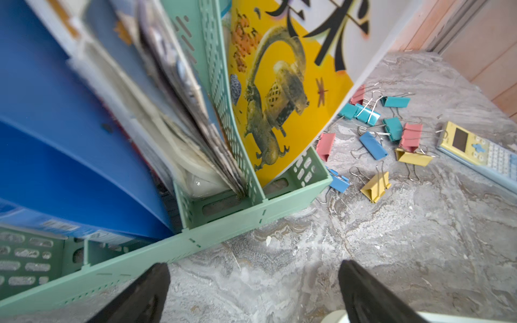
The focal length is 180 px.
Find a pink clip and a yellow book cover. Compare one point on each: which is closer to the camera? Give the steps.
Pink clip: pixel (412, 132), depth ≈ 32.4 cm
Yellow book cover: pixel (306, 48), depth ≈ 15.9 cm
Compare the depths: 15.9 < 32.4
Closer: yellow book cover
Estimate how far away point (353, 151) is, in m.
0.329
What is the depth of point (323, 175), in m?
0.207
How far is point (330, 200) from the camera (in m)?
0.282
